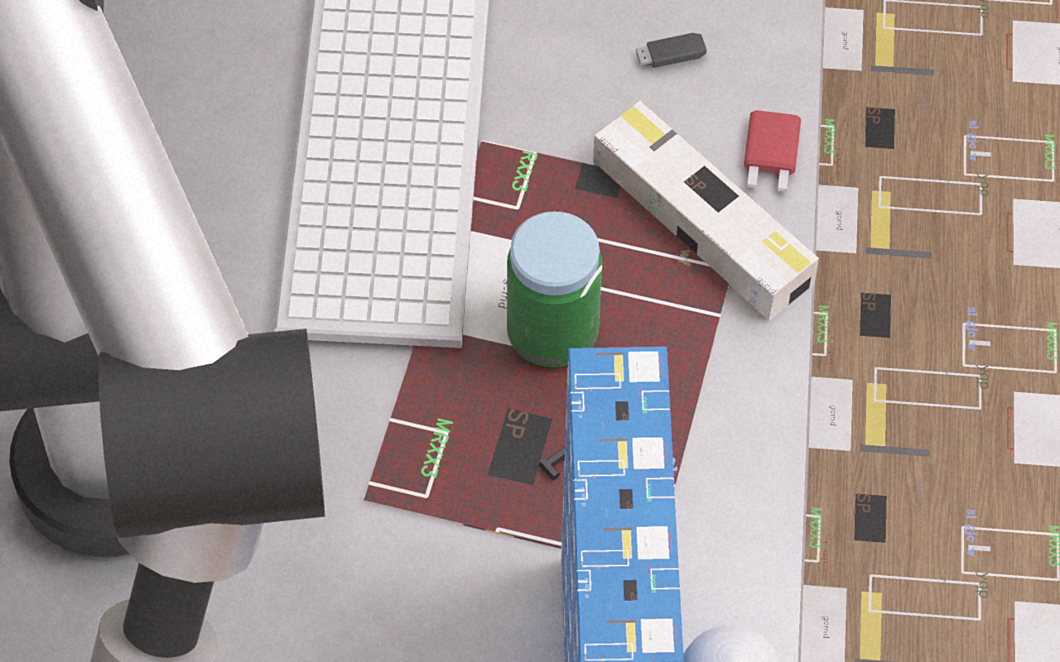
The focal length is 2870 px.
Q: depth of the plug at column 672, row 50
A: around 211 cm
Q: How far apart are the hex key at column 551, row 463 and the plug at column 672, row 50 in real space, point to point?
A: around 36 cm
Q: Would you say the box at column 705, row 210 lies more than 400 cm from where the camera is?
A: no
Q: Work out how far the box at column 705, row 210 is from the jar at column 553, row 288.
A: around 17 cm
